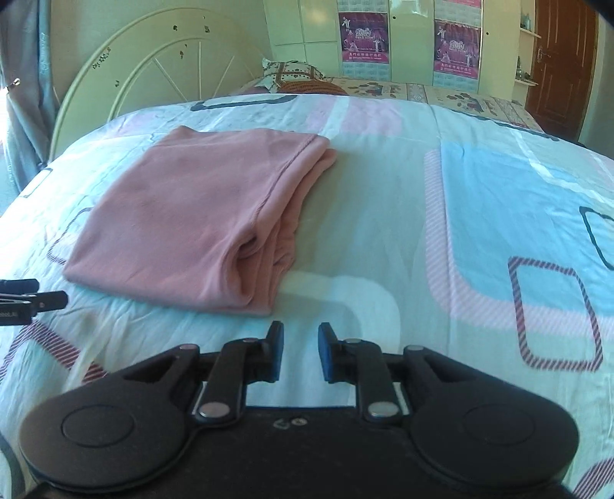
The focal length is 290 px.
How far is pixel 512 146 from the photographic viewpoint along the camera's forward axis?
0.328 m

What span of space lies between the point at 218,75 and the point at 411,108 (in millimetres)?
1400

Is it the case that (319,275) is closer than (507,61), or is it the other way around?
(319,275)

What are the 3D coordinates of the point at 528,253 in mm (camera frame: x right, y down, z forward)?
(215, -8, 209)

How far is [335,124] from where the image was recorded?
1.327ft

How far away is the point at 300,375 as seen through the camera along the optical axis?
17.4cm

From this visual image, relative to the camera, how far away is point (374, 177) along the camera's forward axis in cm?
30.1

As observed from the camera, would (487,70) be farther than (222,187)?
Yes

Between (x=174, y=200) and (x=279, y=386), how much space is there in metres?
0.210

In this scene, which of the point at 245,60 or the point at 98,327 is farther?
the point at 245,60

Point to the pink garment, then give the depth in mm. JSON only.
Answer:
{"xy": [191, 214], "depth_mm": 255}

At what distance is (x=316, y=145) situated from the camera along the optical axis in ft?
1.009

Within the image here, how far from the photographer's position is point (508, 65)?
141.3 cm

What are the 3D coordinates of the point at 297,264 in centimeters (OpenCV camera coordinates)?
(-0.3, 0.1, 23.3)

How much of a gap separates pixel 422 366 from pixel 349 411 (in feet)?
0.104

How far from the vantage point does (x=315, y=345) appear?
187 millimetres

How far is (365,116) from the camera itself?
41.9 centimetres

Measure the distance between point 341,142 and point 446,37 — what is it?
2.159m
